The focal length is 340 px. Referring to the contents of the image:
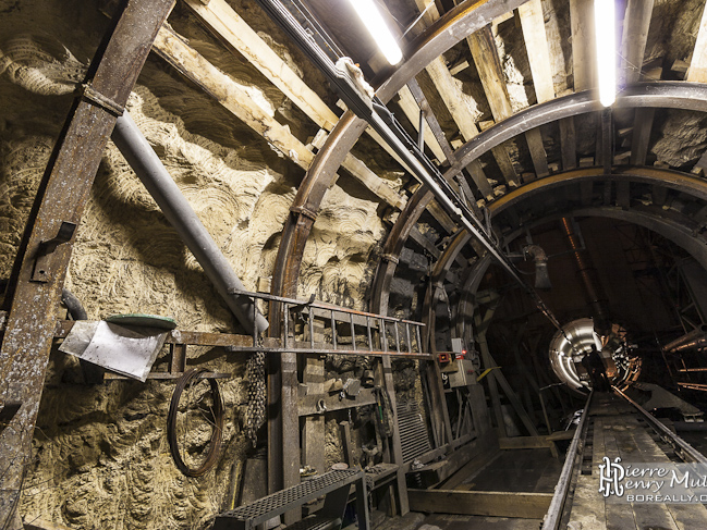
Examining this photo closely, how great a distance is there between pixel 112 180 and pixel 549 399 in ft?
56.9

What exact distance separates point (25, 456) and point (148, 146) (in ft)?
7.92

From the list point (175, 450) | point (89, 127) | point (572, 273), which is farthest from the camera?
point (572, 273)

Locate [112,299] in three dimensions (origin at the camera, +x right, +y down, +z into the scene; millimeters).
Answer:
(-2225, 323, 3325)

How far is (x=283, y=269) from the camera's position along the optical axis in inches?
182

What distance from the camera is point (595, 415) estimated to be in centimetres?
929

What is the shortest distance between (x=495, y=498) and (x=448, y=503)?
74 centimetres

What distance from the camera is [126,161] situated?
336 cm

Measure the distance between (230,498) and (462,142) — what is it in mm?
5956

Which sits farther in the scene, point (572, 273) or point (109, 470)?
point (572, 273)

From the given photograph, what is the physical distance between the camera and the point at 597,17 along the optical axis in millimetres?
3096

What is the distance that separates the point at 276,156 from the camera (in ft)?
14.8

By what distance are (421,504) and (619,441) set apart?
11.9 ft

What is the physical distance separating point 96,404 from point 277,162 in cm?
322

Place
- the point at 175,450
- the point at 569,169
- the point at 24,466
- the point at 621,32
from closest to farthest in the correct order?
the point at 24,466
the point at 175,450
the point at 621,32
the point at 569,169

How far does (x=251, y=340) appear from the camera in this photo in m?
3.79

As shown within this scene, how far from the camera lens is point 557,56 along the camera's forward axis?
475cm

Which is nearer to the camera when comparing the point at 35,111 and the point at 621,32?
the point at 35,111

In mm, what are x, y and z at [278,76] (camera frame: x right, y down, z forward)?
(-842, -2146, 3972)

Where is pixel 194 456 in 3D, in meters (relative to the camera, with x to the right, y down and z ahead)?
(-1.61, 1.95, 3.60)

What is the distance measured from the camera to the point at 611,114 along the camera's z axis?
18.1 feet

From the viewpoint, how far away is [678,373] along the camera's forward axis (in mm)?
13876

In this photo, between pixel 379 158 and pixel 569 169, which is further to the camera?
pixel 569 169
